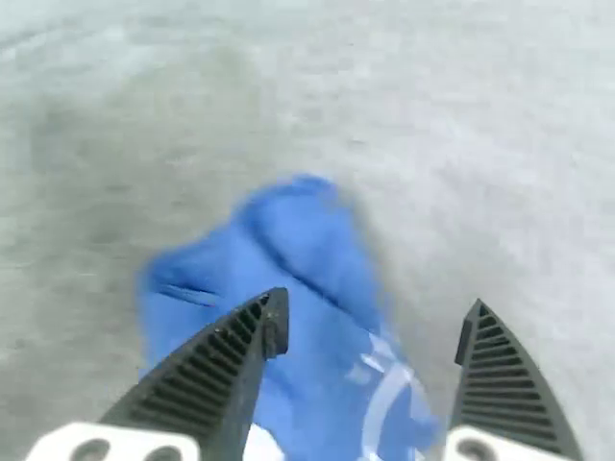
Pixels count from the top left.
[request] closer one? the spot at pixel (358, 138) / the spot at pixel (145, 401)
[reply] The spot at pixel (145, 401)
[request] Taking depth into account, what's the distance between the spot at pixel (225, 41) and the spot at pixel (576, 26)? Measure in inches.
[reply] 8.0 inches
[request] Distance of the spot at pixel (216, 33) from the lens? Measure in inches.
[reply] 8.4 inches
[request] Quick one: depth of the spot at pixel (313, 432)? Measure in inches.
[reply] 9.0 inches
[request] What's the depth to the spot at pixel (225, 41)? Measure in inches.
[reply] 8.5 inches
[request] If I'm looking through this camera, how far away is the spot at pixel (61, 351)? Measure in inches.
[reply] 8.2 inches
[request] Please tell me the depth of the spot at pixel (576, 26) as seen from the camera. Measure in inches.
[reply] 10.0 inches
